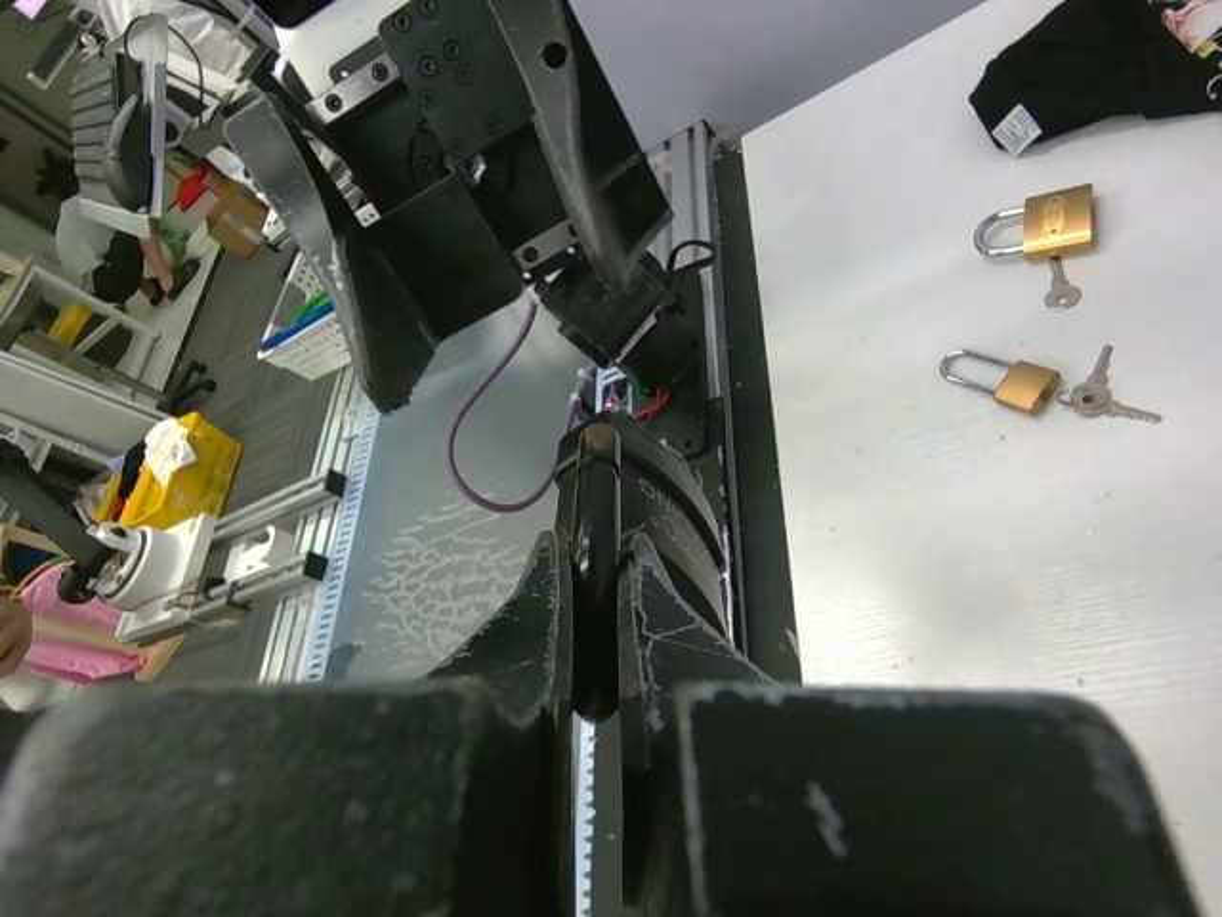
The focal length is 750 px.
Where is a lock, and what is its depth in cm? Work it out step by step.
Pixel: (1028, 383)
Endpoints: (944, 359), (1051, 395)
Size in pixels = √((1051 − 944)² + (395 − 359)²) = 113 px
True size ≈ 7.4 cm
Depth = focal length × true size ÷ size in pixels = 750 × 7.4 ÷ 113 = 49.1 cm
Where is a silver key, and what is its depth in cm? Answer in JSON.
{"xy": [1062, 295], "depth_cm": 47.4}
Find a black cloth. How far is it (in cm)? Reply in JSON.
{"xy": [1100, 58], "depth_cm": 50.5}
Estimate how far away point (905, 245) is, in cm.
56.6
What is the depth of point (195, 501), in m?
2.900
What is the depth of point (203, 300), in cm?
447.2
